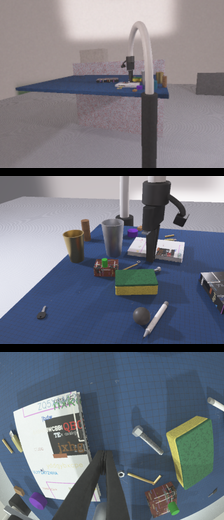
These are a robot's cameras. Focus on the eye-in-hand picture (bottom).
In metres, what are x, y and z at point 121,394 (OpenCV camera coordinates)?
(0.012, -0.053, 0.130)

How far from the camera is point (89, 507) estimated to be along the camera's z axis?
0.632 feet

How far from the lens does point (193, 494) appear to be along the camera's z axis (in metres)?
0.185

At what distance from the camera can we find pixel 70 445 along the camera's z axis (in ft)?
0.443

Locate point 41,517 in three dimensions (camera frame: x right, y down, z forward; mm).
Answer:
(-237, 272, 232)

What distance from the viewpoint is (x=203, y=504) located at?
20.6 cm

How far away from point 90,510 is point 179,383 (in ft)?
0.946

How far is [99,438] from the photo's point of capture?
0.483 feet

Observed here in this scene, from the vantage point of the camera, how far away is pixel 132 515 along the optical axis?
0.657 feet

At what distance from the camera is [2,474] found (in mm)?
1355

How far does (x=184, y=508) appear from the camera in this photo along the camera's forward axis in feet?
0.663

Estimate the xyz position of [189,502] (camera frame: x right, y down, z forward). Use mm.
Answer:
(206, 175, 194)

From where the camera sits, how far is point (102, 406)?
135mm
